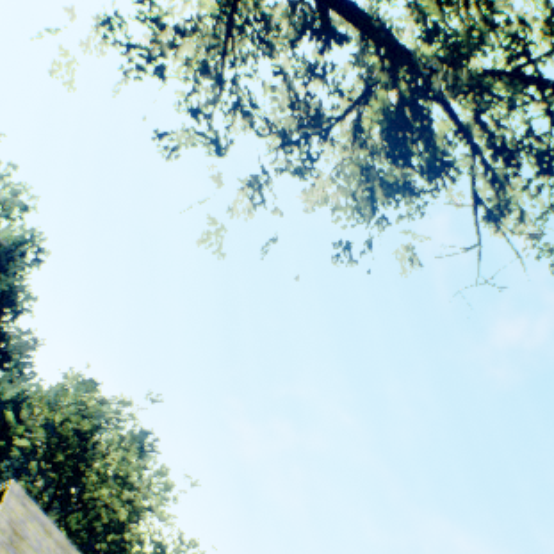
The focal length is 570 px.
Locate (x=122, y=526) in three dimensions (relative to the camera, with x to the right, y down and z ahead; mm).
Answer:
(-19791, 32260, 69422)

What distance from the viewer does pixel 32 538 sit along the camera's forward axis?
16.1 m

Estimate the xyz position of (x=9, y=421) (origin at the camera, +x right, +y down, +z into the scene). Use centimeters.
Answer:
(-3656, 2054, 7815)

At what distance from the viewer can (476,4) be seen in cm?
1014

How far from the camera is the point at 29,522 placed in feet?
55.7

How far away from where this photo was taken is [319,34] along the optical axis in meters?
12.9

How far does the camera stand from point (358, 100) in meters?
14.4

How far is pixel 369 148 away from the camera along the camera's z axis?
50.7 feet

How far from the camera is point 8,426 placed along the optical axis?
260 feet

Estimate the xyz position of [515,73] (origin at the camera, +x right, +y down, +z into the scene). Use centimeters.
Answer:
(483, -390, 1211)

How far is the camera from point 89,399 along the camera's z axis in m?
54.1

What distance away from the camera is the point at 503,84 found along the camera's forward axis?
1141 cm
